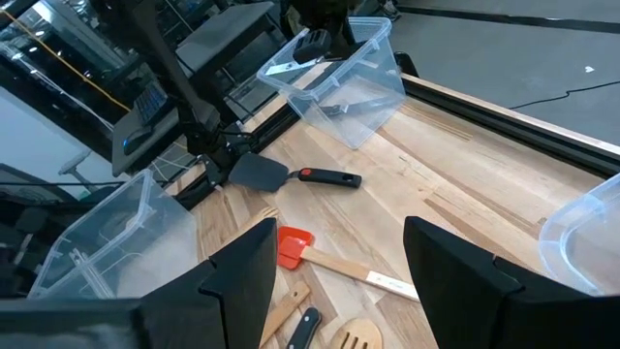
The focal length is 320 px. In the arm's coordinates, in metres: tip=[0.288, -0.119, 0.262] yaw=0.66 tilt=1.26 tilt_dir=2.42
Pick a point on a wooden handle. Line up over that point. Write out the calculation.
Wooden handle: at (352, 269)
Where the gripper would land: below the picture
Offset right in the picture ~ -0.115 m
Offset up in the picture ~ 0.157 m
Picture right, in the arm's axes = (cos(yaw), sin(yaw)) = (cos(0.66), sin(0.66)) = (0.790, 0.613)
Picture up, in the arm's axes = (-sin(yaw), cos(yaw)) = (-0.613, 0.790)
Move = offset right * picture right + offset up * picture up = -0.115 * (0.790, 0.613) + 0.157 * (-0.613, 0.790) = (-0.187, 0.054) m
Goal = tip + move = (0.288, -0.119) + (-0.187, 0.054) = (0.101, -0.065) m
Distance to move = sqrt((-0.187)**2 + 0.054**2) = 0.195 m
Lined up already (within 0.02 m)? 0.195 >= 0.02, so no
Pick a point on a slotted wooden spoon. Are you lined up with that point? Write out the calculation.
Slotted wooden spoon: at (358, 334)
Where the gripper would land: below the picture
Offset right in the picture ~ -0.116 m
Offset up in the picture ~ 0.076 m
Picture right, in the arm's axes = (cos(yaw), sin(yaw)) = (cos(0.66), sin(0.66)) = (0.790, 0.613)
Picture up, in the arm's axes = (-sin(yaw), cos(yaw)) = (-0.613, 0.790)
Move = offset right * picture right + offset up * picture up = -0.116 * (0.790, 0.613) + 0.076 * (-0.613, 0.790) = (-0.138, -0.011) m
Goal = tip + move = (0.288, -0.119) + (-0.138, -0.011) = (0.150, -0.130) m
Distance to move = sqrt((-0.138)**2 + (-0.011)**2) = 0.138 m
Lined up (within 0.02 m)? 0.138 >= 0.02, so no
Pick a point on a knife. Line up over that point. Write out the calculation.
Knife: at (302, 330)
Where the gripper would land: below the picture
Offset right in the picture ~ -0.185 m
Offset up in the picture ~ 0.093 m
Picture right, in the arm's axes = (cos(yaw), sin(yaw)) = (cos(0.66), sin(0.66)) = (0.790, 0.613)
Picture up, in the arm's axes = (-sin(yaw), cos(yaw)) = (-0.613, 0.790)
Move = offset right * picture right + offset up * picture up = -0.185 * (0.790, 0.613) + 0.093 * (-0.613, 0.790) = (-0.203, -0.040) m
Goal = tip + move = (0.288, -0.119) + (-0.203, -0.040) = (0.085, -0.159) m
Distance to move = sqrt((-0.203)**2 + (-0.040)**2) = 0.207 m
Lined up already (within 0.02 m)? 0.207 >= 0.02, so no
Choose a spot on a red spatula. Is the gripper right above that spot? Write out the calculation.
Red spatula: at (295, 238)
Where the gripper would land: below the picture
Offset right in the picture ~ -0.202 m
Offset up in the picture ~ 0.238 m
Picture right, in the arm's axes = (cos(yaw), sin(yaw)) = (cos(0.66), sin(0.66)) = (0.790, 0.613)
Picture up, in the arm's axes = (-sin(yaw), cos(yaw)) = (-0.613, 0.790)
Move = offset right * picture right + offset up * picture up = -0.202 * (0.790, 0.613) + 0.238 * (-0.613, 0.790) = (-0.305, 0.064) m
Goal = tip + move = (0.288, -0.119) + (-0.305, 0.064) = (-0.017, -0.055) m
Distance to move = sqrt((-0.305)**2 + 0.064**2) = 0.312 m
Lined up (within 0.02 m)? 0.312 >= 0.02, so no
